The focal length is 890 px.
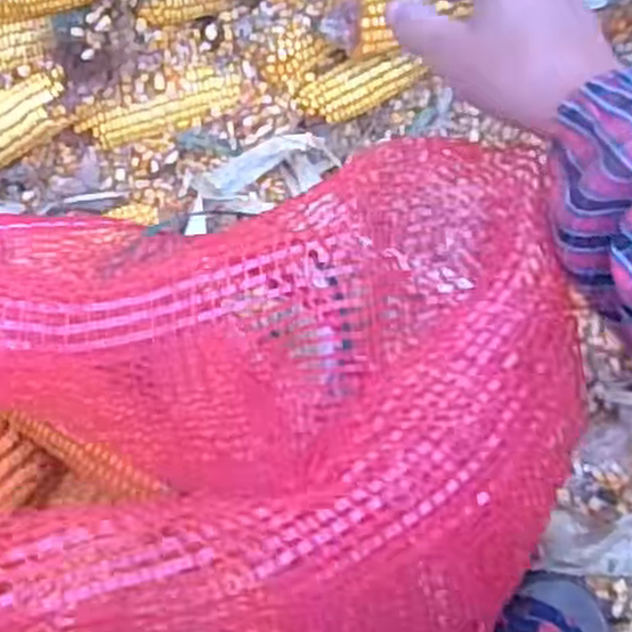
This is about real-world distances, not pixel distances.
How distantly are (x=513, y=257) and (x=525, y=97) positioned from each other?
0.231 ft

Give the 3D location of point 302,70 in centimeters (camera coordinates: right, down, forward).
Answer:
(-1.0, -18.2, 64.1)

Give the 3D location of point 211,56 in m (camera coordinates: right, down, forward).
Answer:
(-0.075, -0.187, 0.617)

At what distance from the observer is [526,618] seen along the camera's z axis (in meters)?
0.66

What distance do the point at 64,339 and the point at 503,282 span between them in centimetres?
16.8

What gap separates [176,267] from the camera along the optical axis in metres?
0.32

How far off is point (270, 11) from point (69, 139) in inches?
6.87

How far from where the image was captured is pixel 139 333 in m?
0.31

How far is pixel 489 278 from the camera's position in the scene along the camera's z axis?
35.8 cm

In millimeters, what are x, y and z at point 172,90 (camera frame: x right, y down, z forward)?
(-103, -162, 616)

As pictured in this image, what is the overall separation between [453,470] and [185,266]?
11.2 centimetres

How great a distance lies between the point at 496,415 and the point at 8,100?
15.91 inches

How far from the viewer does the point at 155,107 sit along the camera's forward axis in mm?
616

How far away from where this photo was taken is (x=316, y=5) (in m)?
0.62

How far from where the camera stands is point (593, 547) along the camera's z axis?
0.66 metres

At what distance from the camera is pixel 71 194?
620 millimetres

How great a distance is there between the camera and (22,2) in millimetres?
527
